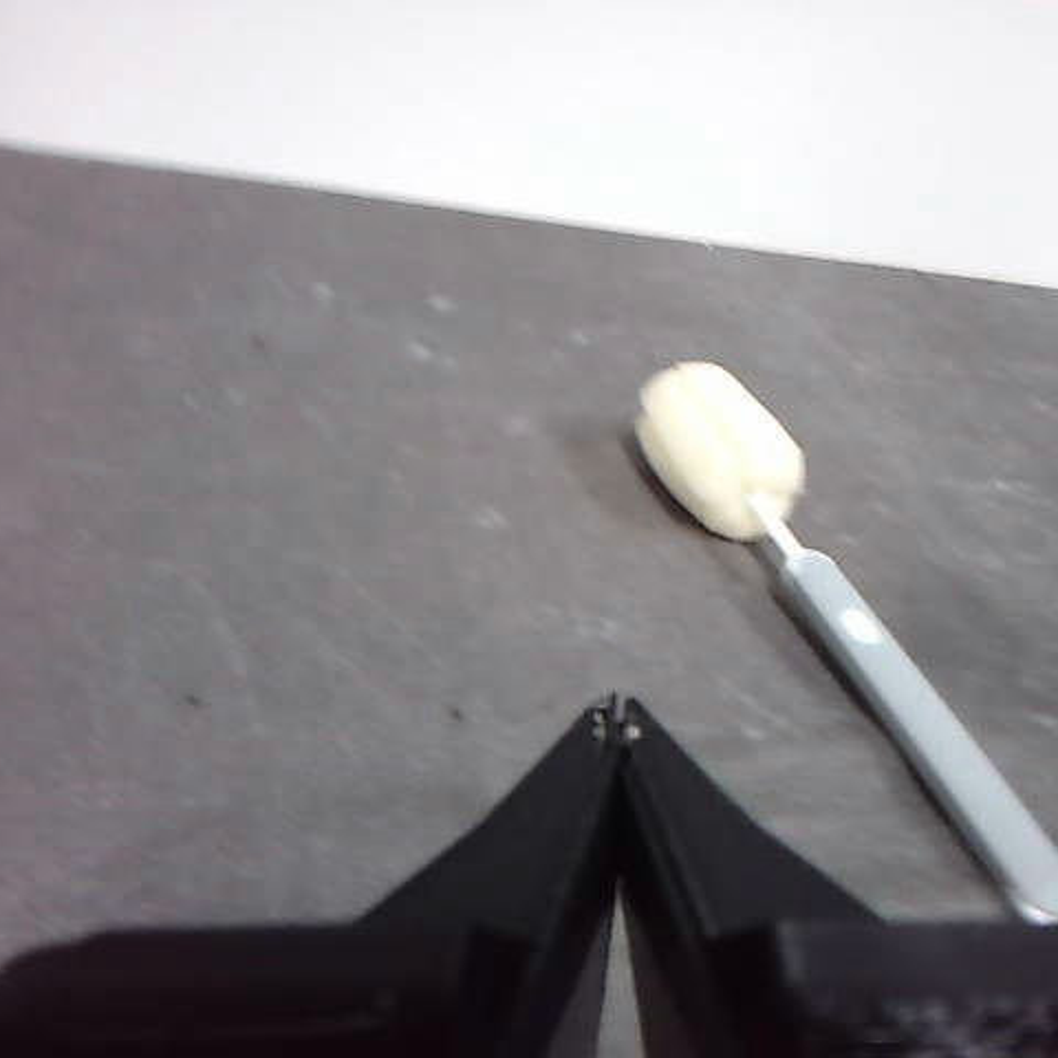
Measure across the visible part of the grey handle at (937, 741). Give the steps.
True span ≈ 1.9 cm
Opposite edges: (913, 760), (961, 725)
Span in the image = sqrt((961 - 913)^2 + (760 - 725)^2) = 59 px
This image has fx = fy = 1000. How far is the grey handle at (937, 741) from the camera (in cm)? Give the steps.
Distance from the camera = focal length * true span / span in the image = 1000 * 1.9 / 59 = 32.2 cm
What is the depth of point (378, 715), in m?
0.29
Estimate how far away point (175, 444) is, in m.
0.39
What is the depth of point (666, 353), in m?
0.58
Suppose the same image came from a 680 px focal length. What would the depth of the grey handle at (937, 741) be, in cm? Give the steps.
Distance from the camera = focal length * true span / span in the image = 680 * 1.9 / 59 = 21.9 cm
